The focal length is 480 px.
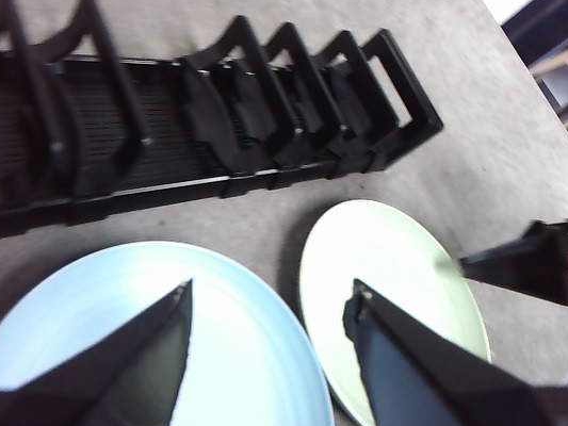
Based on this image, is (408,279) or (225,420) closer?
(225,420)

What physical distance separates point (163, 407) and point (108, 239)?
0.707 feet

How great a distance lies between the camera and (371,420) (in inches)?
13.72

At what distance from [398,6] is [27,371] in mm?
669

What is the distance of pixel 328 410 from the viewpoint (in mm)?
307

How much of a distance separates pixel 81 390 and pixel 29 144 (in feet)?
0.712

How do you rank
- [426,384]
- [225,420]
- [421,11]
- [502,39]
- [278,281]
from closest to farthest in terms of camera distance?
[426,384] → [225,420] → [278,281] → [421,11] → [502,39]

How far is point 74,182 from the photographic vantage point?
26.7 cm

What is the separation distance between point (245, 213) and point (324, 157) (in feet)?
0.315

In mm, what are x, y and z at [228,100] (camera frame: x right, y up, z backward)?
(-45, 91, -387)

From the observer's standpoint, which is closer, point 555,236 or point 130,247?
point 130,247

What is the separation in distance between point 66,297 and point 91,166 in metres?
0.078

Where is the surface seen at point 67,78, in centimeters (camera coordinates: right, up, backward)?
(-14.5, 9.0, -32.0)

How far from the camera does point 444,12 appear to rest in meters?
0.806

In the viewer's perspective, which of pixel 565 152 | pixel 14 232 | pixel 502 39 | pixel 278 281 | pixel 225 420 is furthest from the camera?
pixel 502 39

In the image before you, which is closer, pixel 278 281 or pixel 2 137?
pixel 2 137

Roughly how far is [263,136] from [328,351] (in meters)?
0.169

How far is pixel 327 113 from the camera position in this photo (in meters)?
0.369

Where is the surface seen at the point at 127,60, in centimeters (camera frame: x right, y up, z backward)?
(-11.5, 11.2, -35.1)

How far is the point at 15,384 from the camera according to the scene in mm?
239

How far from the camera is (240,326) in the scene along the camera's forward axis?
1.059 feet

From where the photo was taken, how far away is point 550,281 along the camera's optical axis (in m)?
0.376

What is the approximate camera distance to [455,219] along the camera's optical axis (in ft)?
1.764
